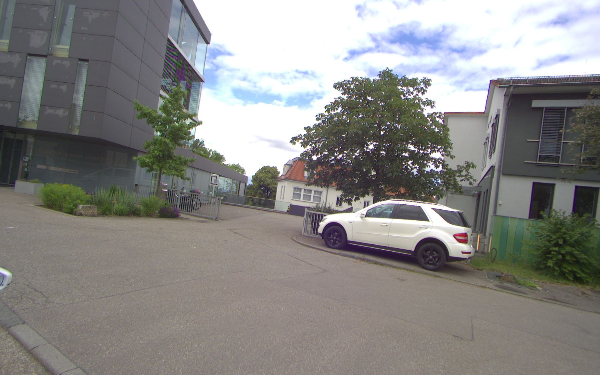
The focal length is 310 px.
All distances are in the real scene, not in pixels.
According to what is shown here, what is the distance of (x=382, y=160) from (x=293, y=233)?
4.86 metres

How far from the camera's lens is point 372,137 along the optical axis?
1314 cm

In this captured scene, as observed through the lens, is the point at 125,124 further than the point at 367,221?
Yes

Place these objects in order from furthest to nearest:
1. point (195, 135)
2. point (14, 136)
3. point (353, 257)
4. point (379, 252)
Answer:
point (14, 136) > point (195, 135) > point (379, 252) > point (353, 257)

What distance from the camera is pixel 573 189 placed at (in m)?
13.3

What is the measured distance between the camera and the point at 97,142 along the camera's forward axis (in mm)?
15286

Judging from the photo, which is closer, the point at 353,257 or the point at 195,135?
the point at 353,257

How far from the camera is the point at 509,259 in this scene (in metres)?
11.5

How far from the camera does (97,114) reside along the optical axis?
1324 cm

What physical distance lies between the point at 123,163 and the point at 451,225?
1620cm

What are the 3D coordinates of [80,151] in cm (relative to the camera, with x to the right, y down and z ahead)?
(-1197, -232, 1668)

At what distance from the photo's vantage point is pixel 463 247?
8103 millimetres

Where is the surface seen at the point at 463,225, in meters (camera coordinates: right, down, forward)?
(4.38, 0.76, 8.30)

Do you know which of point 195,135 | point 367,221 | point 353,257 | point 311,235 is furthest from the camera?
point 195,135

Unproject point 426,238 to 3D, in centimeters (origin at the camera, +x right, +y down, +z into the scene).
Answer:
(346, 115, 855)

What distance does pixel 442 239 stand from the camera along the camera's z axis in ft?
27.0

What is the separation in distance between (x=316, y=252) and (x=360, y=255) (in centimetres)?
131

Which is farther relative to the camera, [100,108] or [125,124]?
[125,124]

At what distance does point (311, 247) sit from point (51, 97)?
1311cm

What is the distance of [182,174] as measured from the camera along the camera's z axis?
1261cm

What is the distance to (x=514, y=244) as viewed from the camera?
1182cm

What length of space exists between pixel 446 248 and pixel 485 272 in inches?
72.5

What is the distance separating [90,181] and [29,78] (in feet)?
17.1
